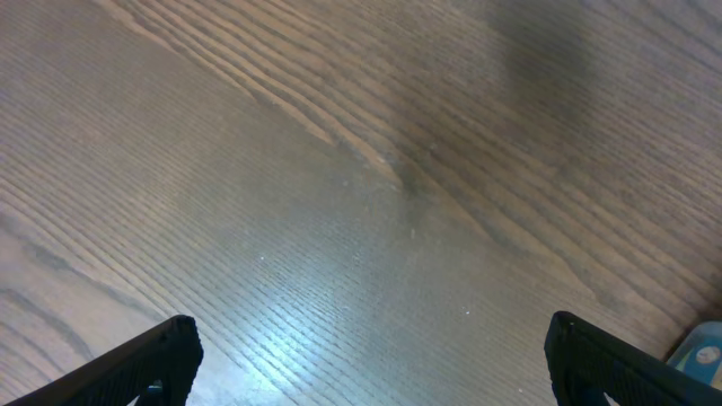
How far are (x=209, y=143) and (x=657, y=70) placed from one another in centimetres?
34.6

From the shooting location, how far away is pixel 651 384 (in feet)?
0.201

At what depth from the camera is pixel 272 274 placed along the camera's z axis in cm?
28.0

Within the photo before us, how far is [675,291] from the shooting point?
0.257 m

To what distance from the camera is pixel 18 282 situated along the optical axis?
0.294 m

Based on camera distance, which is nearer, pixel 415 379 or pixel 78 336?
pixel 415 379

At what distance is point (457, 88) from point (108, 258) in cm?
30.6

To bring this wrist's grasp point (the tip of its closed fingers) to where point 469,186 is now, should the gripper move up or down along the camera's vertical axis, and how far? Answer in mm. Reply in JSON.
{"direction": "up", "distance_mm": 46}

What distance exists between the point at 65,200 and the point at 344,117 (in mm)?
238

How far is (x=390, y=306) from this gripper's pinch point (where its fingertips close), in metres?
0.182

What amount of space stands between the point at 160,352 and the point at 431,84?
0.256 metres

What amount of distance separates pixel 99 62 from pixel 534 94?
0.353 meters

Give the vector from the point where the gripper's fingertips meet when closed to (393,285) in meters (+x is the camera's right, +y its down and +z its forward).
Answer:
(0.023, 0.027, 0.177)

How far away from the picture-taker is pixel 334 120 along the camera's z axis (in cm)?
28.5

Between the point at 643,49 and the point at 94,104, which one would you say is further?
the point at 94,104

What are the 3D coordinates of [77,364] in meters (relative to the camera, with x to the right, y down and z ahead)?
(-0.226, 0.127, 0.286)

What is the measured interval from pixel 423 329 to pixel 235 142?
20.4cm

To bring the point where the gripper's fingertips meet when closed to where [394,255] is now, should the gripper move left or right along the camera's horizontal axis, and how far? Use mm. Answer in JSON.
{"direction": "right", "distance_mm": 24}

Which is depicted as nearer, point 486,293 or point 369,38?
point 486,293

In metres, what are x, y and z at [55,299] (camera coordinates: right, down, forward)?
(-0.247, 0.077, 0.291)

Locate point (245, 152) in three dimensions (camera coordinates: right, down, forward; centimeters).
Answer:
(-9.3, -4.0, 28.8)

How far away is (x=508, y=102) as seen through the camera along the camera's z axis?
27.6 cm

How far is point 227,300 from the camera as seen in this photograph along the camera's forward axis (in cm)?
28.1

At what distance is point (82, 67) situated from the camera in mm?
305

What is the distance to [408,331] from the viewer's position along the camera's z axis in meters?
0.269
